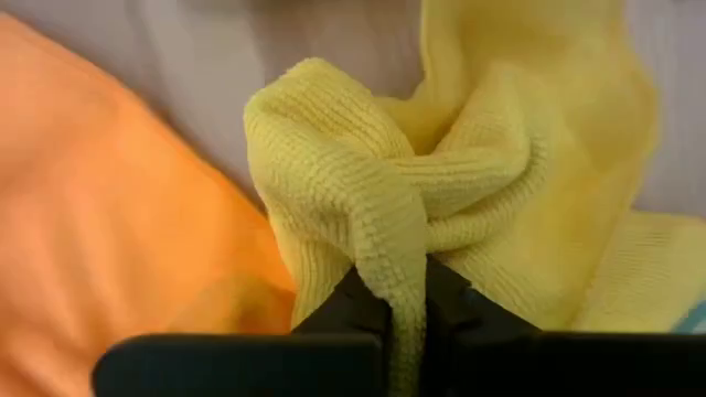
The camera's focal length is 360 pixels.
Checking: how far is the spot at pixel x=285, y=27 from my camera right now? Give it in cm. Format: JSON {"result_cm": 14.0}
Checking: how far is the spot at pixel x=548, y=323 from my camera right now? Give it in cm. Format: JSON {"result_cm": 11.6}
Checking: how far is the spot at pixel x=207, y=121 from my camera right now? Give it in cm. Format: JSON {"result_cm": 14.2}
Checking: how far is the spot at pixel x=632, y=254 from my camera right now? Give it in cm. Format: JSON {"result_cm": 13.0}
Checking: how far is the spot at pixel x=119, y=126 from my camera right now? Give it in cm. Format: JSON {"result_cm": 13.8}
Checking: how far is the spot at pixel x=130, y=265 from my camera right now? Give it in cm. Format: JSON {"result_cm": 14.1}
